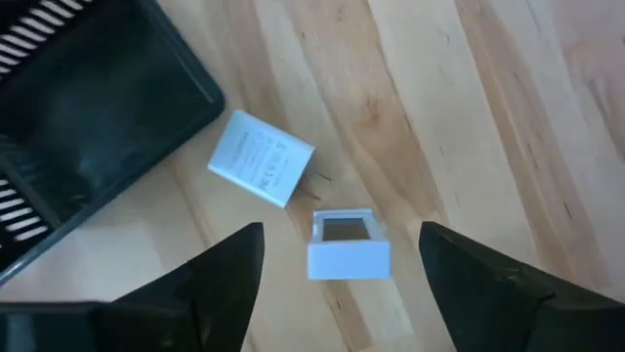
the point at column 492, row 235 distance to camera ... 19.0 cm
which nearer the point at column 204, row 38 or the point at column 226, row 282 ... The point at column 226, row 282
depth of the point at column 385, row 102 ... 18.0 cm
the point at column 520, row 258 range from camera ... 19.1 cm
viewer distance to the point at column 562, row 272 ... 19.2 cm
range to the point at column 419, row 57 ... 17.6 cm
